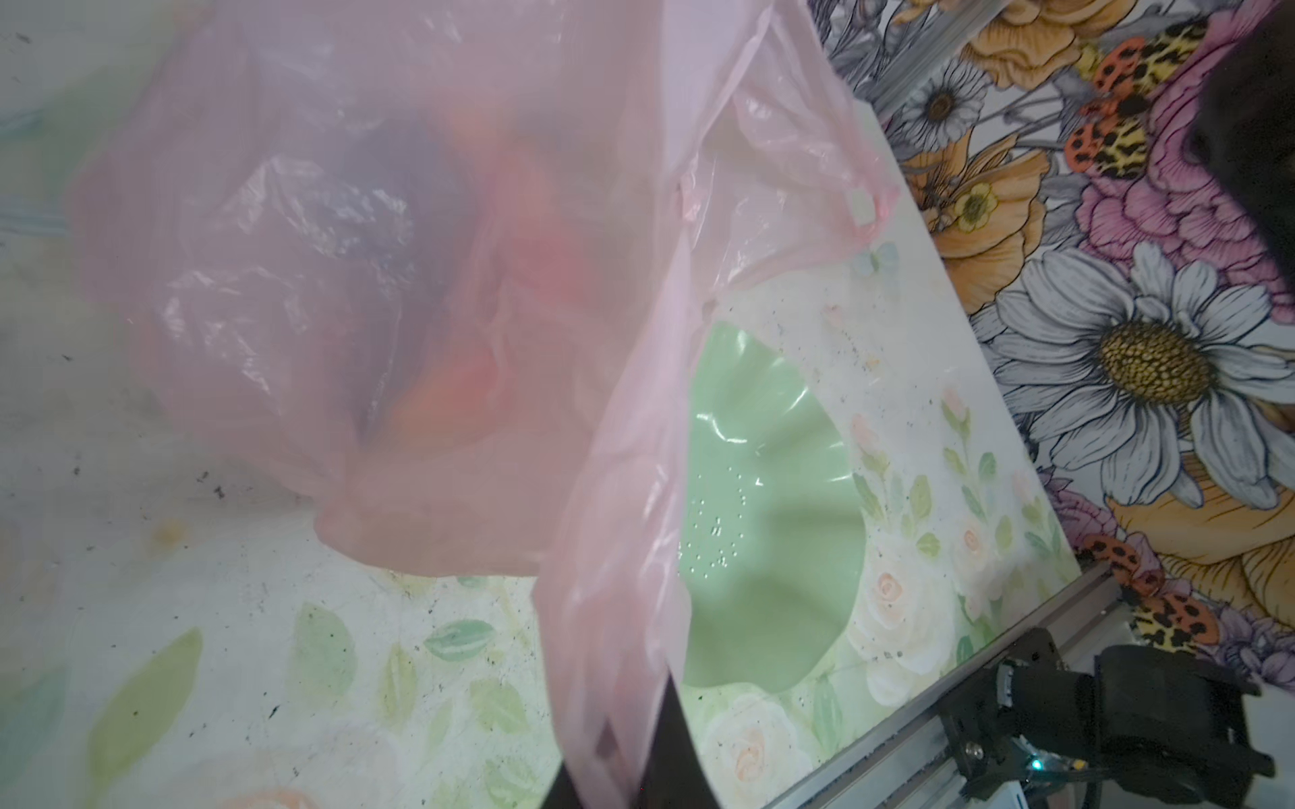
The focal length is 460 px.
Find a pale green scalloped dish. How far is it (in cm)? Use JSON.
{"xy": [771, 549], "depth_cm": 35.4}
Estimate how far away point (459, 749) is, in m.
0.24
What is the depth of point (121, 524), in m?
0.22
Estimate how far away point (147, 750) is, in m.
0.20
